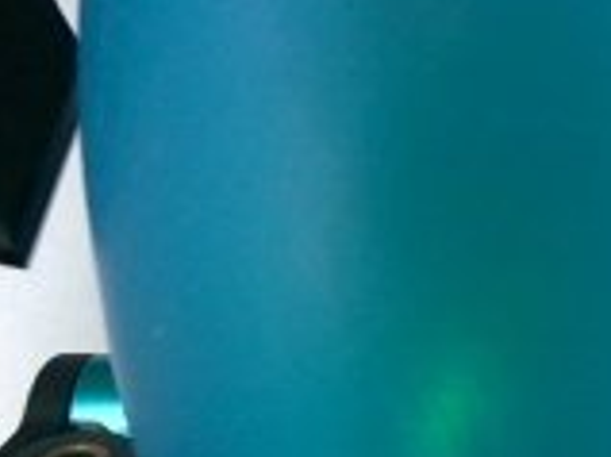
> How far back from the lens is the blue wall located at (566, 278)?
approximately 4 cm
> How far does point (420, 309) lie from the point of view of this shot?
approximately 4 cm
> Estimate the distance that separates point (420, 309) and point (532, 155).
approximately 1 cm
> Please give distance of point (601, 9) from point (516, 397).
approximately 2 cm
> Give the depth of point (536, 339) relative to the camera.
approximately 4 cm
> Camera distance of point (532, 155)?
approximately 4 cm
